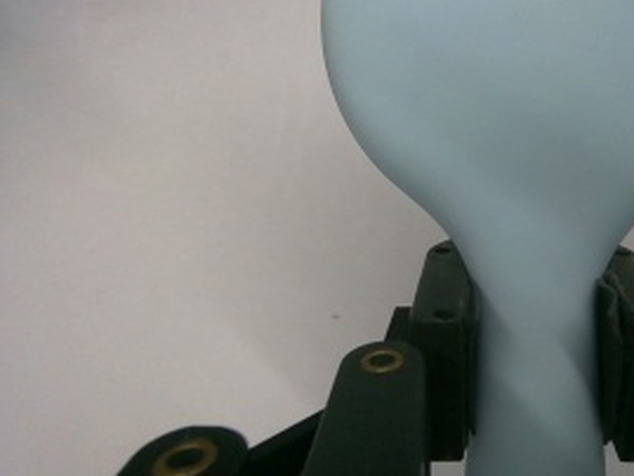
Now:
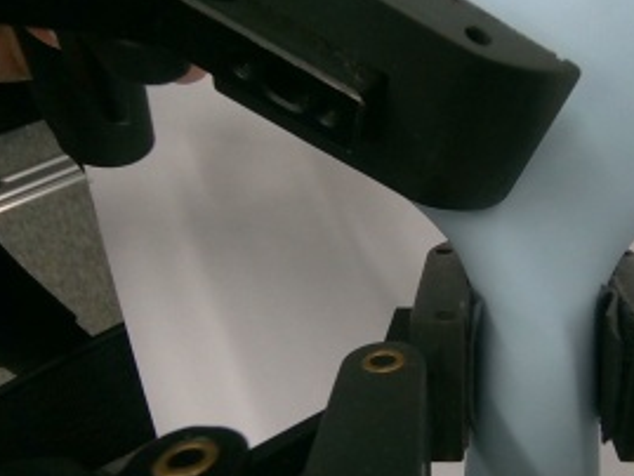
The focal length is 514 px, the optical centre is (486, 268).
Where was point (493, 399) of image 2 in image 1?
moved
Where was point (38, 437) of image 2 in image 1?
out of view
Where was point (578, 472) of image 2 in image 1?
moved
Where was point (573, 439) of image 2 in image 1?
moved
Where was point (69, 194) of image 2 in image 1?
out of view
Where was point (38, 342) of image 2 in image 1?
out of view
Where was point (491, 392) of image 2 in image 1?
moved
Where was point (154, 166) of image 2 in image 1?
out of view
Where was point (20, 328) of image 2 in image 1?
out of view
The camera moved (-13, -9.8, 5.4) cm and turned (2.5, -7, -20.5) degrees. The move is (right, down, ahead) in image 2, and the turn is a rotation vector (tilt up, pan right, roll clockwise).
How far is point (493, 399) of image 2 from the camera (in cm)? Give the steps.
In image 1: it moved, so can't triangulate
Depth ≈ 8.4 cm
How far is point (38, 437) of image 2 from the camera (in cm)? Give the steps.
In image 1: out of view, so can't triangulate
Depth ≈ 32.0 cm
